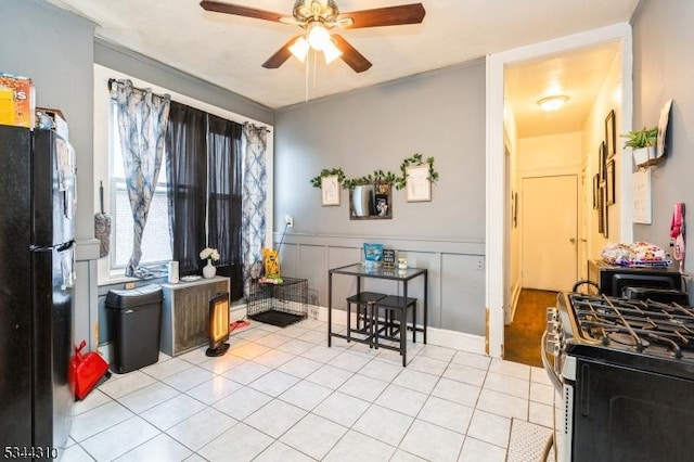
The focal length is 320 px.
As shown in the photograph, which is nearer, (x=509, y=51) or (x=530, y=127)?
(x=509, y=51)

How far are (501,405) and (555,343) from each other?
1350mm

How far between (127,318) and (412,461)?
2382 millimetres

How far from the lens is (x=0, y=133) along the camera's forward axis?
1396 mm

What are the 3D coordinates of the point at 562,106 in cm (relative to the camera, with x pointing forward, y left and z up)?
(423, -284, 164)

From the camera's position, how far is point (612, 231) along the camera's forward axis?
3.05 meters

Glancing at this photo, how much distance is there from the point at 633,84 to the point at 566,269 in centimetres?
411

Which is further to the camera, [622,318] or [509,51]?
[509,51]

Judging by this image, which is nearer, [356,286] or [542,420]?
[542,420]

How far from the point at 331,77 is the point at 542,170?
4435 mm

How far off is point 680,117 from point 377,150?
7.94 ft

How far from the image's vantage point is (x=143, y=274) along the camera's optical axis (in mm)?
2951

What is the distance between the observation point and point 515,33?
2609 millimetres

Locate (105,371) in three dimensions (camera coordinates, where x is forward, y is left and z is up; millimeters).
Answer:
(2477, 1863, -1084)

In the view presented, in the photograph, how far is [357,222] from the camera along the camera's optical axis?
3799mm

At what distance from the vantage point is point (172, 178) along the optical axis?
3.18 m

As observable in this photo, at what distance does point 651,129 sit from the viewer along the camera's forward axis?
1.96 metres

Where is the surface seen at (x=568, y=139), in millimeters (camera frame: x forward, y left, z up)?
(5570, -3851, 1591)

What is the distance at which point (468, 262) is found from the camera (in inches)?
122

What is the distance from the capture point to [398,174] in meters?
3.50

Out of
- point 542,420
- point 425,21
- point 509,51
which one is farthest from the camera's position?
point 509,51

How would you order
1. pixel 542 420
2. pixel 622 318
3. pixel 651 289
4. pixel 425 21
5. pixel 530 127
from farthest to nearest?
pixel 530 127 > pixel 425 21 > pixel 542 420 > pixel 651 289 > pixel 622 318

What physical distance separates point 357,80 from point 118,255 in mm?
2929
